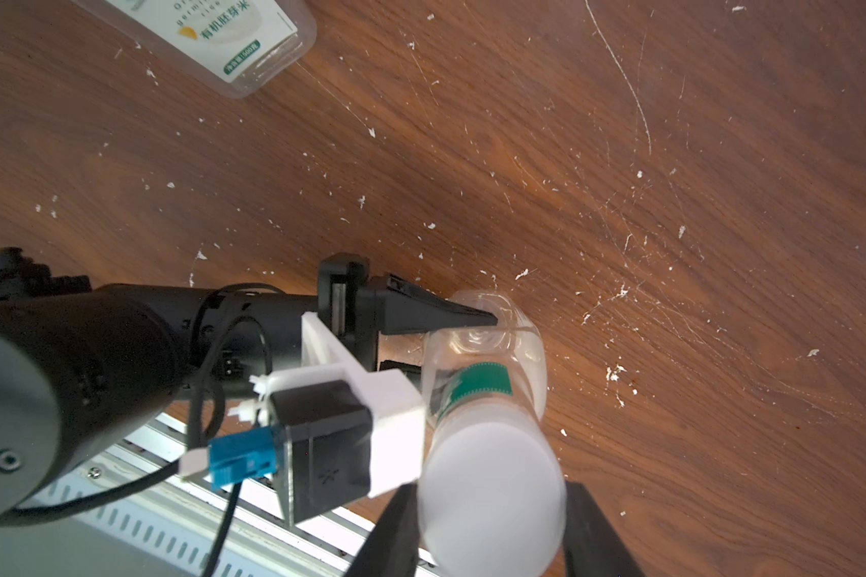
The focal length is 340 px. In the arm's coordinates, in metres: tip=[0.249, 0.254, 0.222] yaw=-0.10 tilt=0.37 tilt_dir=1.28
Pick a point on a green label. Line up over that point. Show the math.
Green label: at (251, 49)
Going straight down, the gripper lands at: (478, 502)
Offset right in the picture ≈ -0.139 m
Offset up in the picture ≈ 0.193 m
Picture right, in the arm's axes = (cos(yaw), sin(yaw)) = (cos(-0.10), sin(-0.10)) = (0.995, -0.100)
Picture up, in the arm's axes = (-sin(yaw), cos(yaw)) = (0.100, 0.995)
Move = offset right × picture right + offset up × picture up = -0.139 × (0.995, -0.100) + 0.193 × (0.100, 0.995) = (-0.119, 0.206) m
Target = tip + move = (0.249, 0.254) + (-0.119, 0.206) = (0.130, 0.460) m
Length of the move = √((-0.119)² + 0.206²) = 0.238 m
Lined up before moving (within 0.02 m)? 0.238 ≥ 0.02, so no
